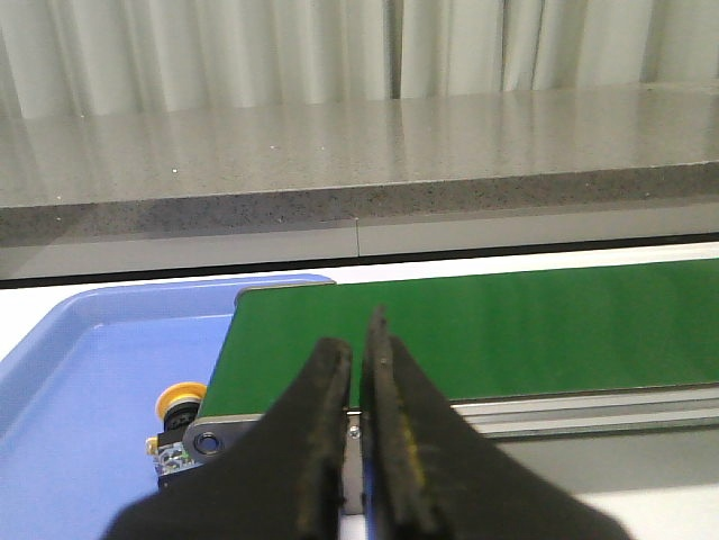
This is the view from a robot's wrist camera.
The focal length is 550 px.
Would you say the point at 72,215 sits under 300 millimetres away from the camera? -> No.
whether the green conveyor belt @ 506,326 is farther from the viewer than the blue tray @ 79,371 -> No.
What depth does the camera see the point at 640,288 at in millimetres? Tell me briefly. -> I'd say 405 millimetres.
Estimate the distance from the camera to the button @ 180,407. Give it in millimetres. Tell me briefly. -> Approximately 366 millimetres.
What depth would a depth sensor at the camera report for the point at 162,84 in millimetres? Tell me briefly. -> Somewhere near 1128 millimetres.
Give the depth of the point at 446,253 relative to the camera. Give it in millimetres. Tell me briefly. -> Its depth is about 642 millimetres.
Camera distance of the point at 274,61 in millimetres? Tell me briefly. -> Its depth is about 1104 millimetres.
